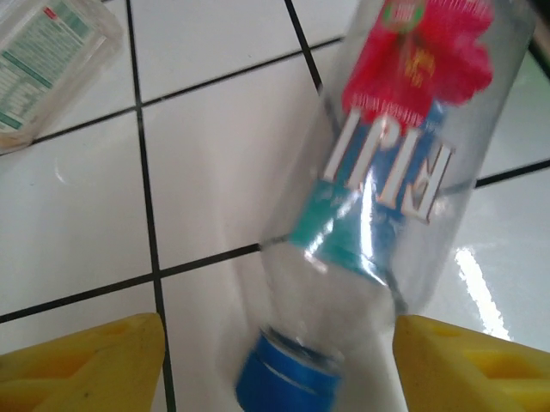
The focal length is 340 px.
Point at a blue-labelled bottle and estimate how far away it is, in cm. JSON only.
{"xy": [363, 223], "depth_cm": 10.2}
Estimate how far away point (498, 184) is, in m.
0.144
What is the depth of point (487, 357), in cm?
7.0
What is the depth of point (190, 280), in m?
0.155
